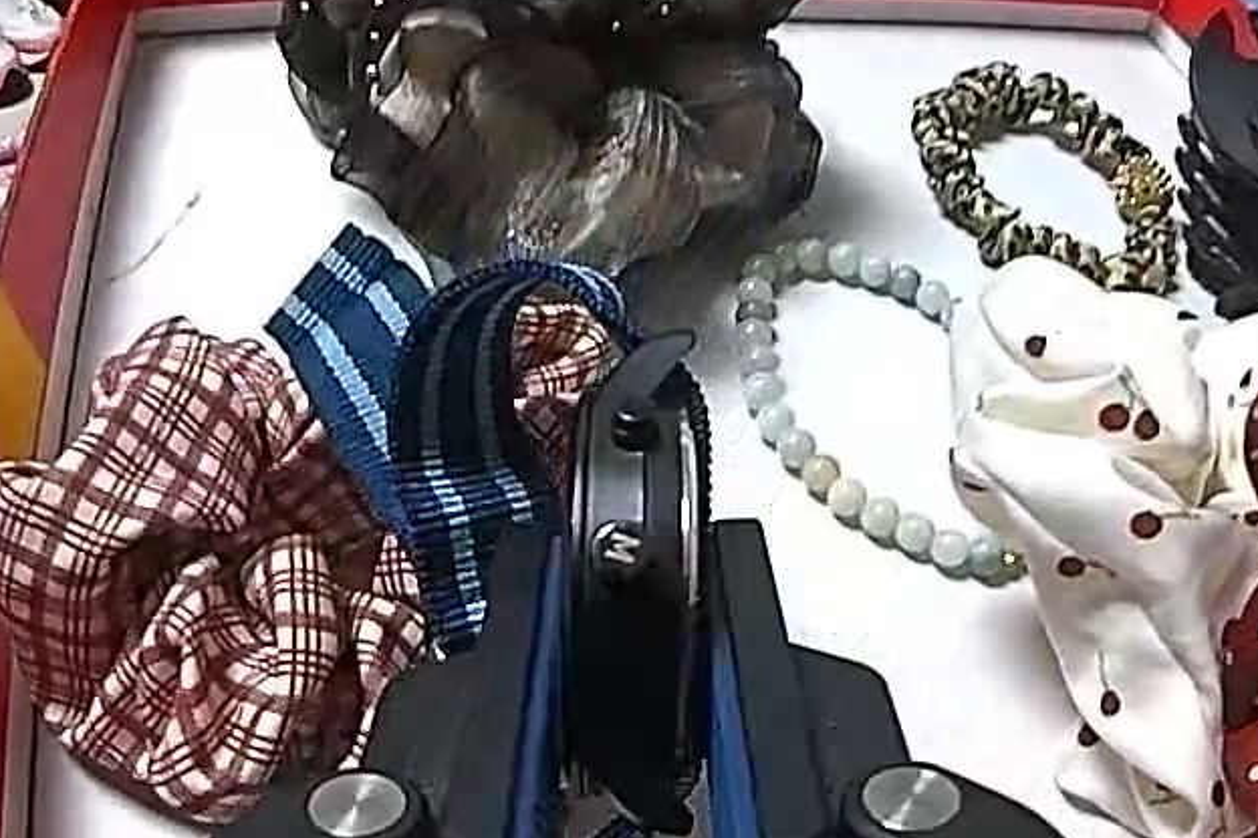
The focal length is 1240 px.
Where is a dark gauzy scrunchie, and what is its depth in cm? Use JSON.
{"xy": [537, 69], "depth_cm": 18.7}
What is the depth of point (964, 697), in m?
0.159
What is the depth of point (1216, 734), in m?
0.133
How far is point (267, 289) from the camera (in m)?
0.202
